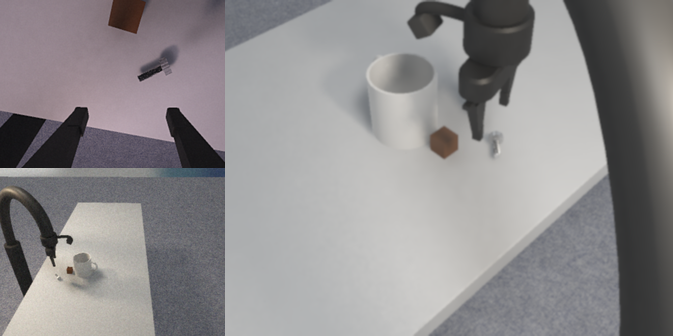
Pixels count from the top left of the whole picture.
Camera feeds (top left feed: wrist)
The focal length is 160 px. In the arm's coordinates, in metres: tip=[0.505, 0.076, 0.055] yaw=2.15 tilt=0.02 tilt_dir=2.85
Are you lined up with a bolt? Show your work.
Bolt: at (162, 68)
Spot straight below the gripper: (127, 70)
Offset right in the picture ≈ 0.036 m
Offset up in the picture ≈ 0.011 m
Picture right, in the arm's axes = (cos(yaw), sin(yaw)) = (cos(2.15), sin(2.15)) = (-0.547, 0.837)
Picture up, in the arm's axes = (-sin(yaw), cos(yaw)) = (-0.837, -0.547)
Move = offset right × picture right + offset up × picture up = 0.036 × (-0.547, 0.837) + 0.011 × (-0.837, -0.547) = (-0.029, 0.024) m
New position = tip + move = (0.505, 0.076) + (-0.029, 0.024) = (0.476, 0.100) m
Length of the move = √((-0.029)² + 0.024²) = 0.038 m
Lined up (within 0.02 m)? 0.038 ≥ 0.02, so no
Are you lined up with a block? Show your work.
Block: at (126, 12)
Spot straight below the gripper: (127, 70)
Offset right in the picture ≈ -0.002 m
Offset up in the picture ≈ 0.063 m
Picture right, in the arm's axes = (cos(yaw), sin(yaw)) = (cos(2.15), sin(2.15)) = (-0.547, 0.837)
Picture up, in the arm's axes = (-sin(yaw), cos(yaw)) = (-0.837, -0.547)
Move = offset right × picture right + offset up × picture up = -0.002 × (-0.547, 0.837) + 0.063 × (-0.837, -0.547) = (-0.052, -0.036) m
New position = tip + move = (0.505, 0.076) + (-0.052, -0.036) = (0.453, 0.040) m
Length of the move = √((-0.052)² + (-0.036)²) = 0.063 m
Lined up (within 0.02 m)? 0.063 ≥ 0.02, so no
